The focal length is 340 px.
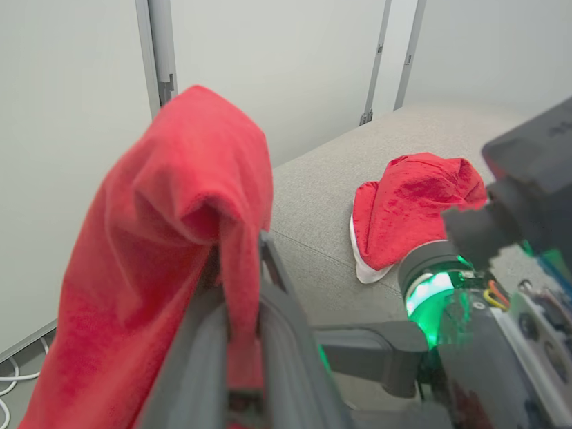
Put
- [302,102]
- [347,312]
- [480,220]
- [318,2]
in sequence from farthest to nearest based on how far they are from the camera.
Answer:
[302,102] > [318,2] > [347,312] > [480,220]

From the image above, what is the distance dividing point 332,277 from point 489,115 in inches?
33.57

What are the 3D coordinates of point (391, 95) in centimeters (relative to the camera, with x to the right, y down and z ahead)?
(45.7, -52.0, 151.8)

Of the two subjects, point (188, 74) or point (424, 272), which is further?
point (188, 74)

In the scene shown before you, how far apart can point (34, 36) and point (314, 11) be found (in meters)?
0.789

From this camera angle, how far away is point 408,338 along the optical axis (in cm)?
13.2

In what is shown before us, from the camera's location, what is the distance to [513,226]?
78mm

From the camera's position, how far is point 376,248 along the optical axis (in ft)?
1.361

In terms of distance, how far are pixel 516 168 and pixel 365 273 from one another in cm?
35.7

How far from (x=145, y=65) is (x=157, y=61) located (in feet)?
0.113

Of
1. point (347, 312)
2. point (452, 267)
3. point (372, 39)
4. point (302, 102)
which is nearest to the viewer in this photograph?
point (452, 267)

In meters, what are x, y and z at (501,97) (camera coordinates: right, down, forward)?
(0.771, -0.420, 1.269)

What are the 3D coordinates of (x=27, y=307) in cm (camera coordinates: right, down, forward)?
(-49.0, 17.9, 58.3)

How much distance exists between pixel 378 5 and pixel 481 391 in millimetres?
1513

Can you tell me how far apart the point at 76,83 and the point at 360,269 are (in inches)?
21.38

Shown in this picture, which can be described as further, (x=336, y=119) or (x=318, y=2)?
(x=336, y=119)

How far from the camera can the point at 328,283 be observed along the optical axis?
0.461 meters

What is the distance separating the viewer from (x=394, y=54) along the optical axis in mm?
1434

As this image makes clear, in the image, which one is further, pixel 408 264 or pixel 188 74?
pixel 188 74

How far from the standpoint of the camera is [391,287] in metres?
0.425

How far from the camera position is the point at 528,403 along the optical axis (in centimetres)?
8.8

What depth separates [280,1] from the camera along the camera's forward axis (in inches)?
34.25

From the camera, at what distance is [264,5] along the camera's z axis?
32.69 inches
